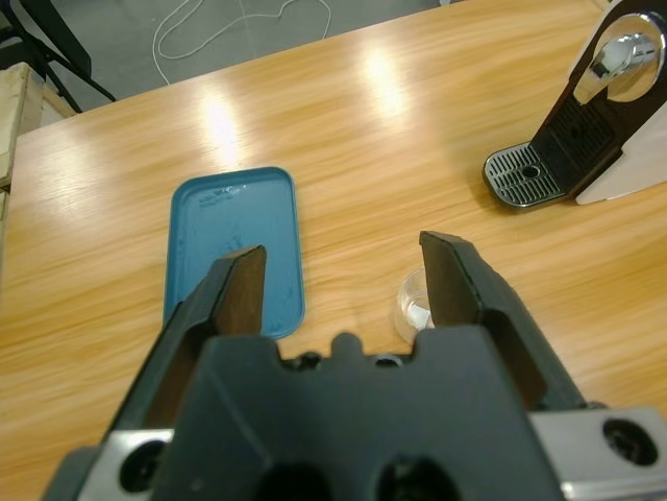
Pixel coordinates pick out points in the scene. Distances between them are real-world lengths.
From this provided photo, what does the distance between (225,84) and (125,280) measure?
0.346 metres

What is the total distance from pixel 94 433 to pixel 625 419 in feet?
1.524

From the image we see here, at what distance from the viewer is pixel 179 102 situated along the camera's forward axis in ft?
1.642

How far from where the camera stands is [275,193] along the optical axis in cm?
42.5

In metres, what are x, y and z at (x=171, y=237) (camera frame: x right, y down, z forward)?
(-0.222, -0.044, 0.407)

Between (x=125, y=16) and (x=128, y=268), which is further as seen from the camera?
(x=125, y=16)

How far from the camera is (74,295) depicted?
0.402 meters

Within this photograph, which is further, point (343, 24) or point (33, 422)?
point (343, 24)

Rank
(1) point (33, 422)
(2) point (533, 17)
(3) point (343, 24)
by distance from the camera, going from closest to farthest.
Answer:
1. (1) point (33, 422)
2. (2) point (533, 17)
3. (3) point (343, 24)

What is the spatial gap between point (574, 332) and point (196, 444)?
0.404 metres

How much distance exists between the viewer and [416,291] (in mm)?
362

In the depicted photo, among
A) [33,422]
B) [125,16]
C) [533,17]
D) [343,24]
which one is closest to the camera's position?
[33,422]

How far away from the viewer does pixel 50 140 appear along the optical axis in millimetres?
501

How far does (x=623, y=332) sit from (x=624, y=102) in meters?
0.233

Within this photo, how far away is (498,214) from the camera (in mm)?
389

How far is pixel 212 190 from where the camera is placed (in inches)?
17.18

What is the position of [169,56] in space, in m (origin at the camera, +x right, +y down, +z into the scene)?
(-0.918, -1.145, 1.641)

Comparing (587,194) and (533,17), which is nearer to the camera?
(587,194)

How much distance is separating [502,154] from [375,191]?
16.3 centimetres

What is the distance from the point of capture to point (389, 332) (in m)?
0.353

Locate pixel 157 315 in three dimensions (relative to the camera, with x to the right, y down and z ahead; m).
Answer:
(-0.226, 0.056, 0.383)

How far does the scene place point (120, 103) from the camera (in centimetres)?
51.3

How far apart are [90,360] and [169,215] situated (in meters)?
0.202
